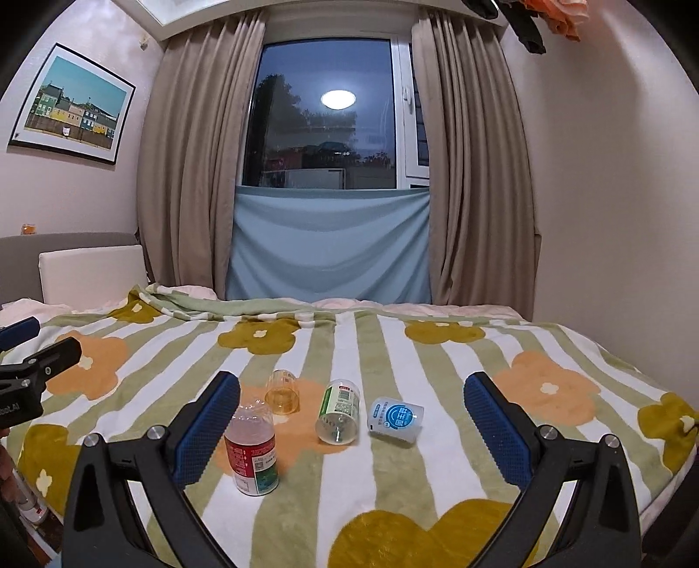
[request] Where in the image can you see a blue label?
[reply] x=396, y=420
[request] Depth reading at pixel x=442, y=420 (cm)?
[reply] About 42 centimetres
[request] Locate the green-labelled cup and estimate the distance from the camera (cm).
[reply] x=339, y=412, 36 centimetres
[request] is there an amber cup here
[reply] Yes
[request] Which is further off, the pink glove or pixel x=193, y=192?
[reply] Not in view
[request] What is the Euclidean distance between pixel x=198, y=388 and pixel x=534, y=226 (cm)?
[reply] About 154 centimetres
